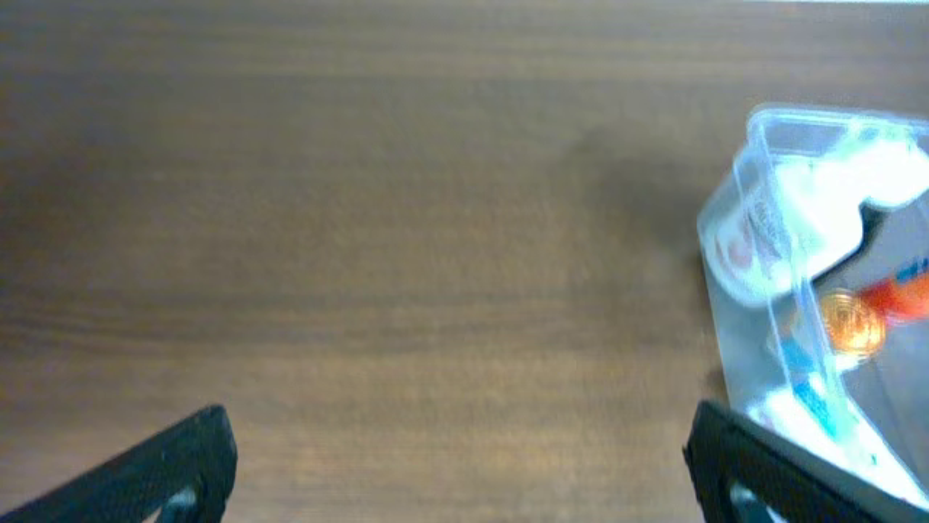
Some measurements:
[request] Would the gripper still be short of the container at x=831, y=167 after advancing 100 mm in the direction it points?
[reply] Yes.
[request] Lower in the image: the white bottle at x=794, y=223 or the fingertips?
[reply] The fingertips.
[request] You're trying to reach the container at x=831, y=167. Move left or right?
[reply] Right.
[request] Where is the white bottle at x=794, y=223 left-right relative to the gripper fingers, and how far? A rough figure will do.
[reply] Right 19 cm.
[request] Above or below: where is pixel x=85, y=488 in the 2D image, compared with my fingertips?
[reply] Below.
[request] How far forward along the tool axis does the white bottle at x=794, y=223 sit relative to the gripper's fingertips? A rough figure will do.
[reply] 18 cm.
